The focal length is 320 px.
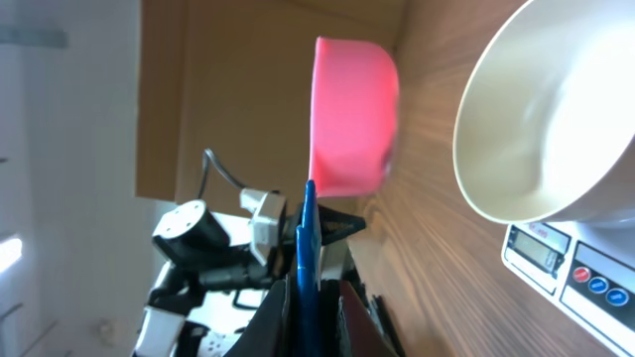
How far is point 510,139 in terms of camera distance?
0.963 ft

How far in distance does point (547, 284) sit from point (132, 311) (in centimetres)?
349.7

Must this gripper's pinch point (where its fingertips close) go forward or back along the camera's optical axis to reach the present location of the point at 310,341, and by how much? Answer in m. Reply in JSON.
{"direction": "back", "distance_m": 0.019}

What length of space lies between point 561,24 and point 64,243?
11.465 feet

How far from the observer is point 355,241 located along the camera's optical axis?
978mm

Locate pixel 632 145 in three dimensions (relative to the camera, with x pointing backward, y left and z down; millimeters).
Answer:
(-151, -150, -15)

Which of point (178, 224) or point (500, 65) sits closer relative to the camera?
point (500, 65)

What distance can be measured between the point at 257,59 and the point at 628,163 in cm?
93.4

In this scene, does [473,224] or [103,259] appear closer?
[473,224]

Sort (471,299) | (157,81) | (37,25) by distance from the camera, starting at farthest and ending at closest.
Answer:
1. (37,25)
2. (157,81)
3. (471,299)

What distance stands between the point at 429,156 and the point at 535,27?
34.8cm

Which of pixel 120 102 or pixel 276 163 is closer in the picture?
pixel 276 163

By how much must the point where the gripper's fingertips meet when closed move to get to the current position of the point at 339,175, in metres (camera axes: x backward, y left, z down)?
(-0.036, -0.011, -0.036)

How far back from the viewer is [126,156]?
8.396 feet

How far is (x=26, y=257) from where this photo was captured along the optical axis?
2758 mm

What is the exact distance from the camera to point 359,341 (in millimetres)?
60

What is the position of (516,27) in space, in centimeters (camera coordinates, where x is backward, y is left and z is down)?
(-25.2, -16.0, -12.0)

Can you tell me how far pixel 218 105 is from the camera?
3.315 feet

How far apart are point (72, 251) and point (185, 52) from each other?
268.6 cm

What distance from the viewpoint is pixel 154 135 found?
41.32 inches

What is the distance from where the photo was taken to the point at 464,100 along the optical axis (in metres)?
0.302

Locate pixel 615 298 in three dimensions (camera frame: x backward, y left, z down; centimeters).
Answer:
(-21.8, -20.6, 8.3)

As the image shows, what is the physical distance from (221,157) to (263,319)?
1030 millimetres

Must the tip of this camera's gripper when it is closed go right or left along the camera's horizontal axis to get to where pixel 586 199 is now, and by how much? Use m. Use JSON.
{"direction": "right", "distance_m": 0.149}

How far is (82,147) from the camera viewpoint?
251.8 centimetres

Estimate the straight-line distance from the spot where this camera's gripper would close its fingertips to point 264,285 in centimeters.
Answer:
28.2

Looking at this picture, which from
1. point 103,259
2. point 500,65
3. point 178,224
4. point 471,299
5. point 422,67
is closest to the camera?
point 500,65
